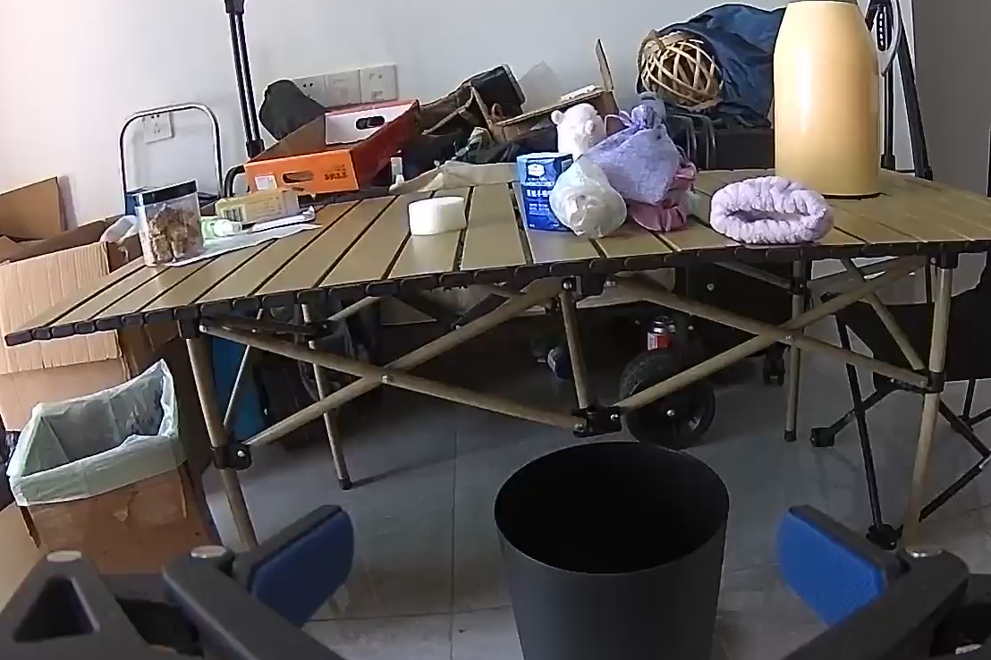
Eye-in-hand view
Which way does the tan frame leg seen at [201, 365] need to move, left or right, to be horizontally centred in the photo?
right

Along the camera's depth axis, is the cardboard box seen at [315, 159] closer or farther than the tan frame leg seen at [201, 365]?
farther

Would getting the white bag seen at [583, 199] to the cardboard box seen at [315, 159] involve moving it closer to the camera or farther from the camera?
farther

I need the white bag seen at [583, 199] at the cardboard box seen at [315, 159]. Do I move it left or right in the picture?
left

